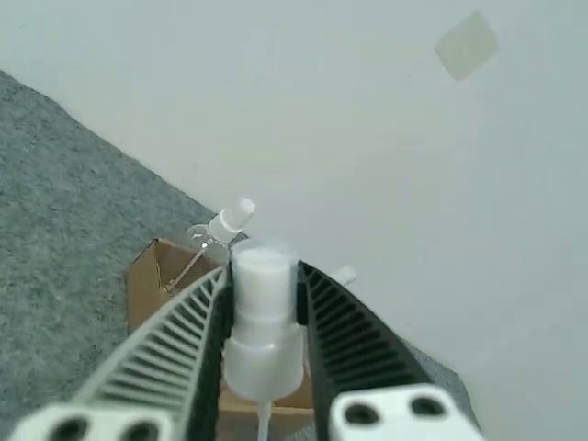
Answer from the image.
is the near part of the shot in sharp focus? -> No, it's soft and blurry.
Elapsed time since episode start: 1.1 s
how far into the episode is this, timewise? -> It's 1.1 s into the episode.
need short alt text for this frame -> Gripper holding a white object near a cardboard box
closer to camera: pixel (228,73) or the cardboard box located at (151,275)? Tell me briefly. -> The cardboard box located at (151,275) is in front.
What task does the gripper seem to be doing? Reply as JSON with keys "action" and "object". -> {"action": "picking or placing at a cardboard box", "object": "white bottle-like item"}
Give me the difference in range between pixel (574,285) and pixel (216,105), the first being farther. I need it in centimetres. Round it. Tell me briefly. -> My estimate is 21 centimetres.
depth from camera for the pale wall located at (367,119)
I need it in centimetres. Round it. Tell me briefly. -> It's roughly 50 centimetres from the lens.
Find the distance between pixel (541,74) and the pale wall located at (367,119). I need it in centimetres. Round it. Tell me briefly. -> Approximately 21 centimetres.
